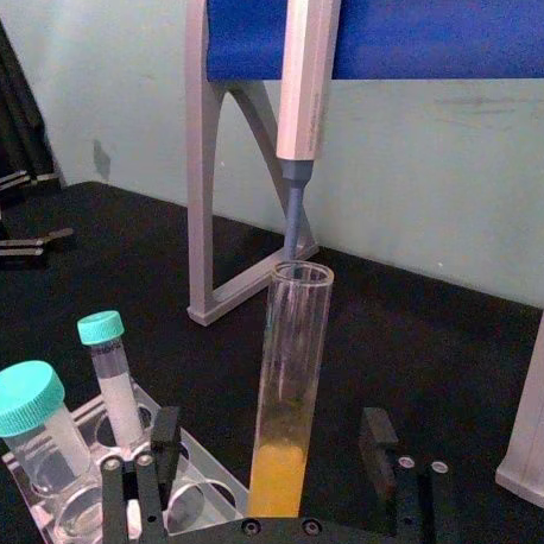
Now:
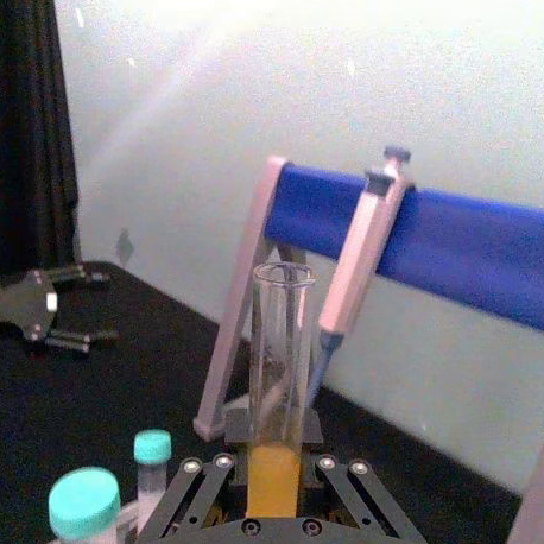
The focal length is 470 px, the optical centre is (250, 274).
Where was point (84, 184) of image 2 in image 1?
[44, 104]
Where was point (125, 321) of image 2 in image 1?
[111, 231]
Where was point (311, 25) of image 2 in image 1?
out of view
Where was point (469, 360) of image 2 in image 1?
[477, 174]
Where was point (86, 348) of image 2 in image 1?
[39, 252]
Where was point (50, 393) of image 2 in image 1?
[40, 315]
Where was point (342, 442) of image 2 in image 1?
[352, 297]
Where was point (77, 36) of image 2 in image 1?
out of view
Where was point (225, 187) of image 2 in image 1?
[175, 55]
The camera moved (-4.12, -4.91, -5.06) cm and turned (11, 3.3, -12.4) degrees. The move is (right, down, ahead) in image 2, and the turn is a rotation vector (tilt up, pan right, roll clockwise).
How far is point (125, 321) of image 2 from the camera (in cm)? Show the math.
Match in image 1: (111, 231)
Lens distortion: small
With the camera's turn undone = (111, 231) rotated by (-11, -3.3, 12.4) degrees = (85, 289)
Shift in x = 85 - 125 = -40 px
Pixels from centre = 85 - 250 = -165 px
Depth = (focal length * move right - pixels from centre * move ahead) / shift = (470 * (-4.12) - (-165) * (-5.06)) / (-40) = (-1936.4 - 834.9) / (-40) = -2771.3 / (-40) = 69.3 cm
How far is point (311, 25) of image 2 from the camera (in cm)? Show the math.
Match in image 1: out of view, so can't triangulate
Depth by eye: about 49.4 cm
